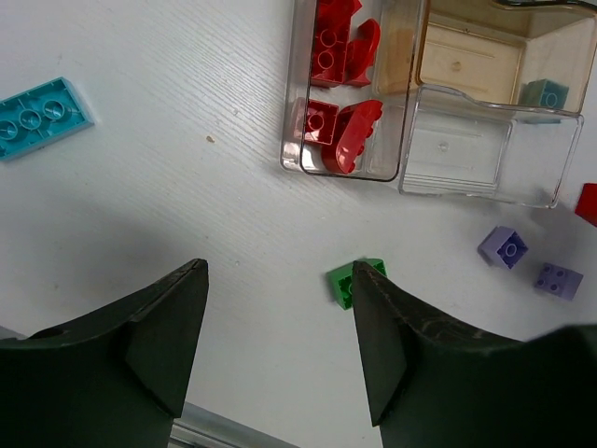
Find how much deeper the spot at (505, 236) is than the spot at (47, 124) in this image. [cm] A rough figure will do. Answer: The spot at (505, 236) is 12 cm farther back.
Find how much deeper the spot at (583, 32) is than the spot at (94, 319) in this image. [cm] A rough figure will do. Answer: The spot at (583, 32) is 22 cm farther back.
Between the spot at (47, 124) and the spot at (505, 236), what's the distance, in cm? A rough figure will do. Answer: Straight line: 41 cm.
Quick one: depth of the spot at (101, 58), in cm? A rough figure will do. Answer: It's 26 cm away.
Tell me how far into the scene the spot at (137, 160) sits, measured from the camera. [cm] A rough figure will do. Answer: I'd estimate 28 cm.
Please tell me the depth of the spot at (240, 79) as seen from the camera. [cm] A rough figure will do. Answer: Approximately 29 cm.
